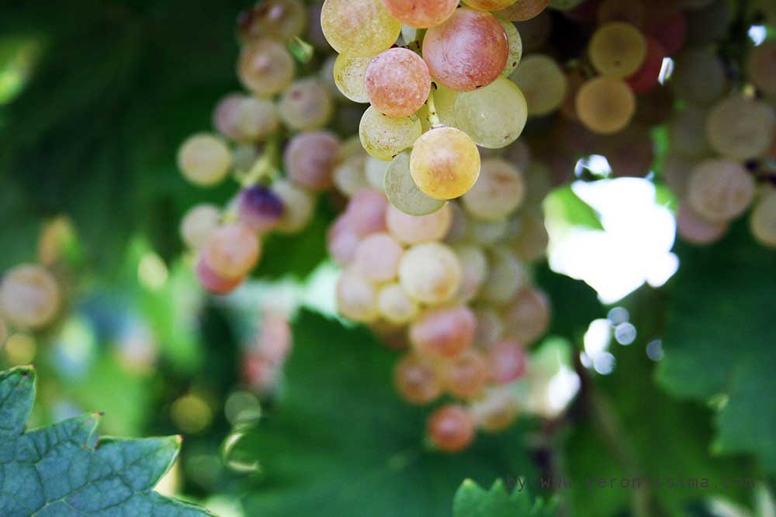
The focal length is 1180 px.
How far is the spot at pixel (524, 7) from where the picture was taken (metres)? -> Depth: 0.25 metres.
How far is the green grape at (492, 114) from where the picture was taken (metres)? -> Depth: 0.26 metres.
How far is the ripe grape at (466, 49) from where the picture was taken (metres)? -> Depth: 0.24 metres.
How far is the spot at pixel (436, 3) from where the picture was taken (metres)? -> Depth: 0.23 metres.
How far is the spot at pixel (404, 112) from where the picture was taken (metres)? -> Depth: 0.24 metres.
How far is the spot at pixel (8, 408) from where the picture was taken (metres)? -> Depth: 0.30 metres.
